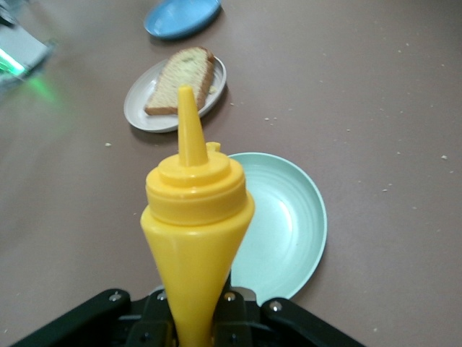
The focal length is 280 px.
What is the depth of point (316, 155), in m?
0.37
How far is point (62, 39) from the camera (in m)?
0.87
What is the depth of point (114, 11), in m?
0.87
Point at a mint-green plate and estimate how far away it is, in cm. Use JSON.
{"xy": [278, 256], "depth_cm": 30.7}
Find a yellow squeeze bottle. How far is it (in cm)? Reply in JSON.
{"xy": [196, 217], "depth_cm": 9.1}
